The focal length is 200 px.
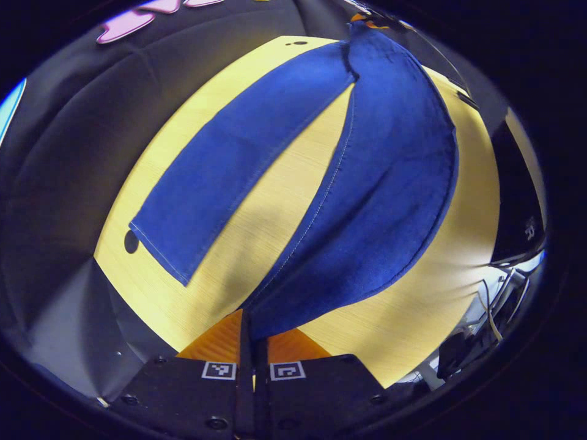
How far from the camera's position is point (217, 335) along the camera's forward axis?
3.43 inches

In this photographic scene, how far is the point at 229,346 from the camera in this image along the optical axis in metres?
0.076

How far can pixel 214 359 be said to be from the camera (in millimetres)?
62

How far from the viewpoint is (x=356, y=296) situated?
19.7 centimetres

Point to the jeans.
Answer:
(378, 183)

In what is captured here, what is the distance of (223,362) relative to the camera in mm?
62

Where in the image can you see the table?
[255, 232]
